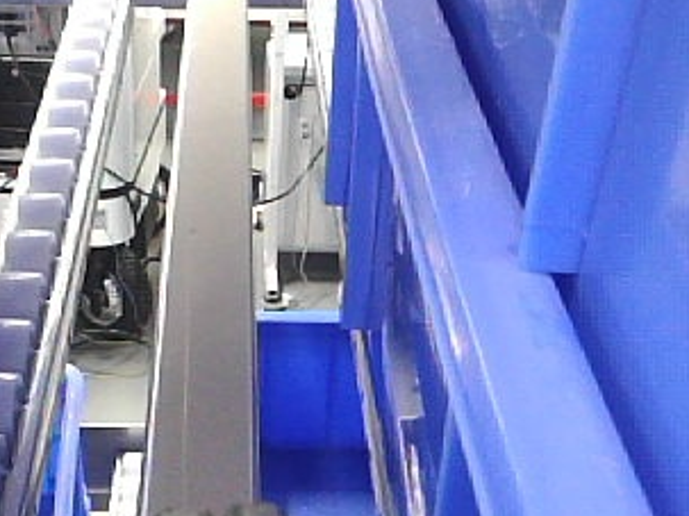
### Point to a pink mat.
pink mat not visible

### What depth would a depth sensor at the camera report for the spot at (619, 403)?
174mm

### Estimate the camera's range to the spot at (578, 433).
161mm

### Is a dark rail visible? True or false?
true

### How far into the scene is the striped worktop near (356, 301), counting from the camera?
can't see any striped worktop

